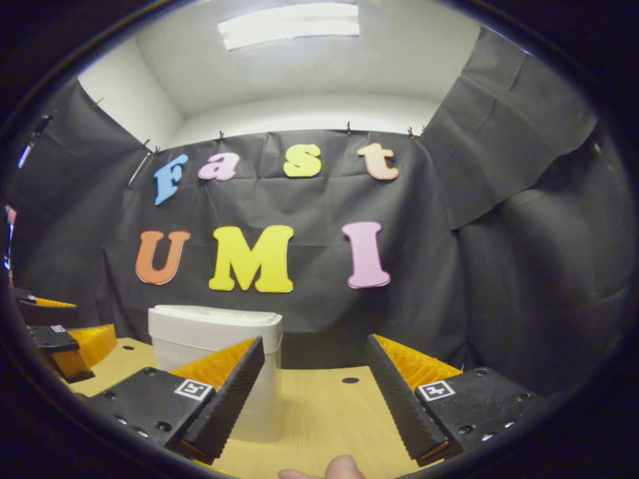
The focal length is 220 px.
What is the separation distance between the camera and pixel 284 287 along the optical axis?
779mm

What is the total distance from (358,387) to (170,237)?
3.514 ft

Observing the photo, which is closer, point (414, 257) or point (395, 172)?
point (414, 257)

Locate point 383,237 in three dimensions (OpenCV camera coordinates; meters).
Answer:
(0.255, -0.012, 0.815)

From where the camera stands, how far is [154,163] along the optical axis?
42.63 inches

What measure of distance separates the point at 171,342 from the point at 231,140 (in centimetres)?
136.2

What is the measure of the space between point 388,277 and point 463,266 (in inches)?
13.66

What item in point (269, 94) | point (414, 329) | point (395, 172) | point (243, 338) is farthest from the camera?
point (269, 94)

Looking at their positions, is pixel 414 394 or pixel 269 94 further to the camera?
pixel 269 94

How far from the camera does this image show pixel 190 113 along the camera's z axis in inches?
82.54

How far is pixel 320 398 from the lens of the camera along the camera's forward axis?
1.393 feet

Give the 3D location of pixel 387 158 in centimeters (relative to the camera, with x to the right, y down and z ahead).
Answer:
(34.5, -47.7, 97.9)

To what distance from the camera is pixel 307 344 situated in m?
0.689

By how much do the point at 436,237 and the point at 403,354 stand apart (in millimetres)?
838

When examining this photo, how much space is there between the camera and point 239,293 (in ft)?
2.526

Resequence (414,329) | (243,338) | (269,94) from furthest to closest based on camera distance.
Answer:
(269,94), (414,329), (243,338)

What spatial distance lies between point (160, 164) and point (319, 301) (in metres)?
1.431

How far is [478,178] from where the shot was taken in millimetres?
615

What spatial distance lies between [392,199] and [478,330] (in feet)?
2.404

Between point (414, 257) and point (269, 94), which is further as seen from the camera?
point (269, 94)

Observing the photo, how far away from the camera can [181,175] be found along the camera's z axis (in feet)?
3.368

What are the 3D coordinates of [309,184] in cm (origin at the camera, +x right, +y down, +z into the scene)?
(-4.5, -29.5, 97.5)

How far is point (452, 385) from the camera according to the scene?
0.056 metres
